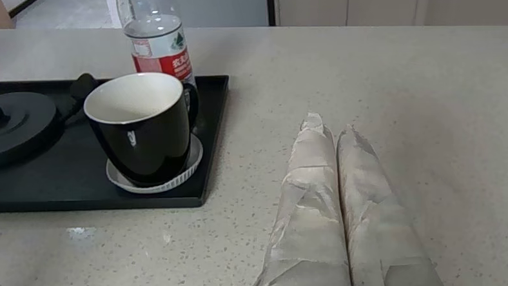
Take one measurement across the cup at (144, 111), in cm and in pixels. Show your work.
Physical size ≈ 11.2 cm
Endpoints: (128, 75), (174, 176)
Size in the image = √((174 - 128)² + (176 - 75)²) = 111 px
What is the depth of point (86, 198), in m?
0.42
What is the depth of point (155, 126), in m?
0.38
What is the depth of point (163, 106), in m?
0.42
